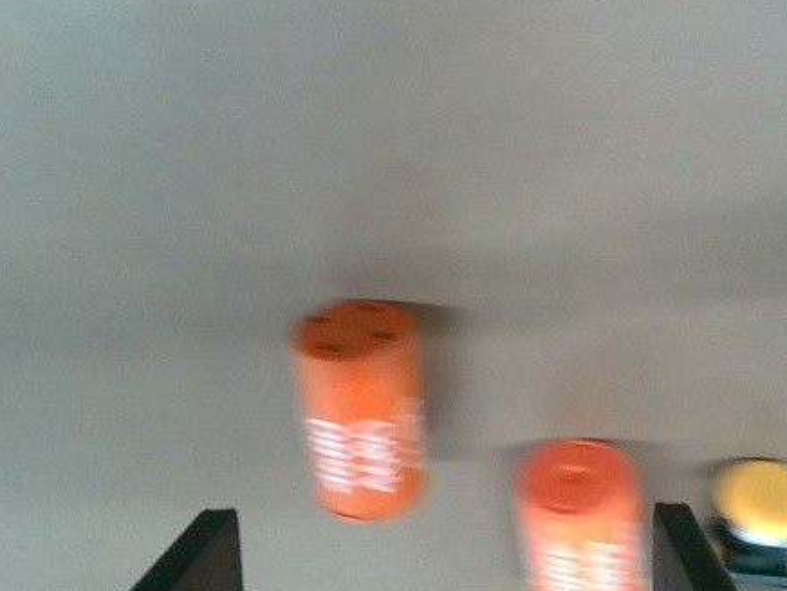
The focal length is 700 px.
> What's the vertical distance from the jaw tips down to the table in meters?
0.122
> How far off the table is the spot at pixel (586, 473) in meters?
0.018
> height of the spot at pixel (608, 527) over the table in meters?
0.038
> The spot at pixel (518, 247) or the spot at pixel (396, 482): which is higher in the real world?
spot at pixel (396, 482)
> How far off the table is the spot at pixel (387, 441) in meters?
0.036
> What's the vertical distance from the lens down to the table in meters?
0.241
